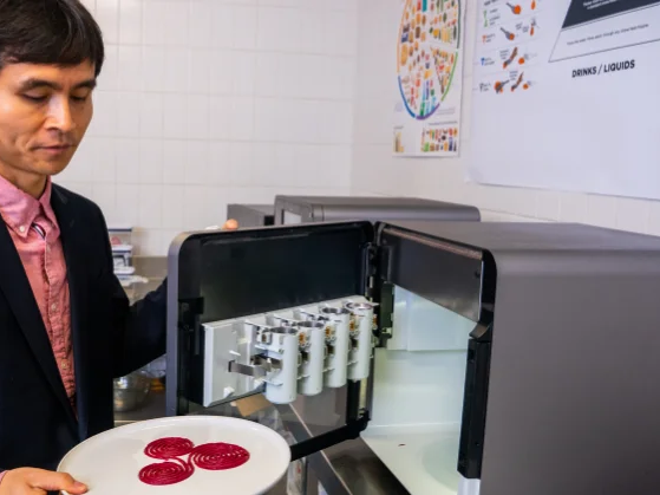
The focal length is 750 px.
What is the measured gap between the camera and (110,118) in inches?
105

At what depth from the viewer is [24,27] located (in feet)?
2.93

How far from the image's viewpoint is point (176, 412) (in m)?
0.91

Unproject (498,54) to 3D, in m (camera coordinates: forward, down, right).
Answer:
(1.66, -0.42, 0.37)

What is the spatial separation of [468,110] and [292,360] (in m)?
1.07

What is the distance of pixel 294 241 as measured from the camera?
3.43 ft

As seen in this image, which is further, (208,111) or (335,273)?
(208,111)

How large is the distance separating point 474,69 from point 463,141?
0.17 metres

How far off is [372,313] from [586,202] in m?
0.52

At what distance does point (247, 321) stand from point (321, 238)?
7.4 inches

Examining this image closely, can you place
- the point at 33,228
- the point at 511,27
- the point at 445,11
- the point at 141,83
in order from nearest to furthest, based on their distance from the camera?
the point at 33,228 → the point at 511,27 → the point at 445,11 → the point at 141,83

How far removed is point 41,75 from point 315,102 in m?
1.98

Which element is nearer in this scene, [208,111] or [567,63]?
[567,63]

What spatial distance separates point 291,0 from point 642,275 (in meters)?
2.20

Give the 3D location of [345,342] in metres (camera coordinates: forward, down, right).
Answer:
(1.04, 0.13, 0.02)

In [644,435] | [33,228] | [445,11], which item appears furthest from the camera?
[445,11]

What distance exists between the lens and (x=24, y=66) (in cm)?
89

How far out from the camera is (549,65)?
4.81ft

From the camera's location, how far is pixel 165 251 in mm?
2775

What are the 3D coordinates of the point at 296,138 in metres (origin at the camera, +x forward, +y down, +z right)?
(2.83, -0.41, -0.13)

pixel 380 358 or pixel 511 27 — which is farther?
pixel 511 27

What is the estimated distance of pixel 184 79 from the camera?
8.86ft

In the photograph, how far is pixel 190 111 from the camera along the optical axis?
2.72 m
